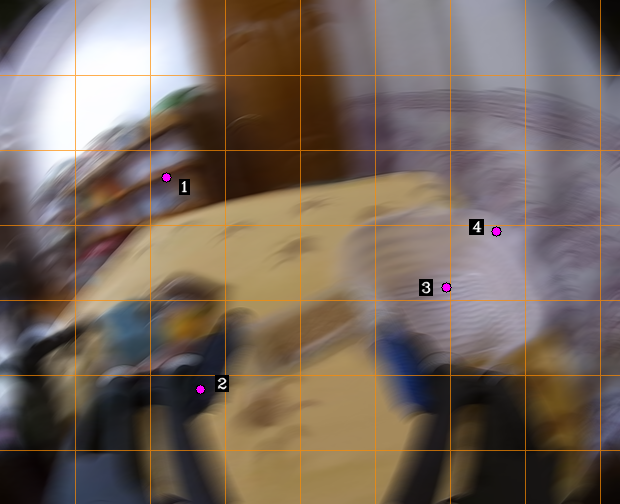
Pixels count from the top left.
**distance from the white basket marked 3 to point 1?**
1573 mm.

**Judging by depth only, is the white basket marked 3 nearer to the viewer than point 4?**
No.

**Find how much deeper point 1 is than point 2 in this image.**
1212 mm.

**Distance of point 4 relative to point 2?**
263 mm.

